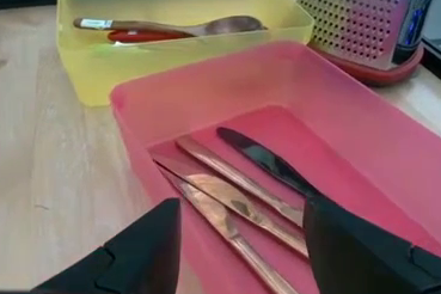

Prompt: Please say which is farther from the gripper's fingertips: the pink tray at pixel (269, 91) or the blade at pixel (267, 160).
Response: pink tray

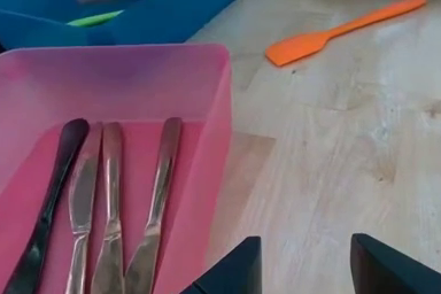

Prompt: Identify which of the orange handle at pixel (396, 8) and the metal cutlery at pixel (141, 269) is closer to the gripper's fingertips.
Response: metal cutlery

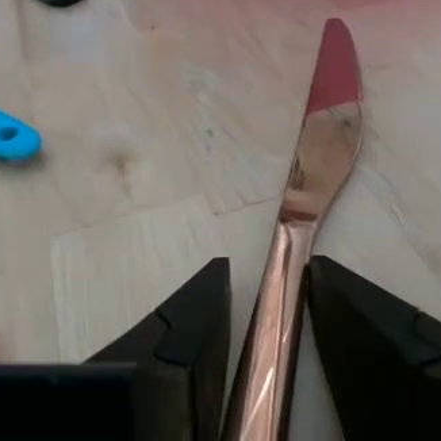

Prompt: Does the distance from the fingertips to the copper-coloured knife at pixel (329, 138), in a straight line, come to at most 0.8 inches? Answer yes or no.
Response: no

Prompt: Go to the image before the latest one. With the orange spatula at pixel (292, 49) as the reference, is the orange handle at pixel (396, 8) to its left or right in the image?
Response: right

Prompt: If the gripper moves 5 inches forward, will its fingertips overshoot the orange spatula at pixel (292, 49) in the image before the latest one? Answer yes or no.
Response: no

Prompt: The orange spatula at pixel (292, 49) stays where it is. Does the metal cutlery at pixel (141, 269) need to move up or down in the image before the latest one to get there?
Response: up

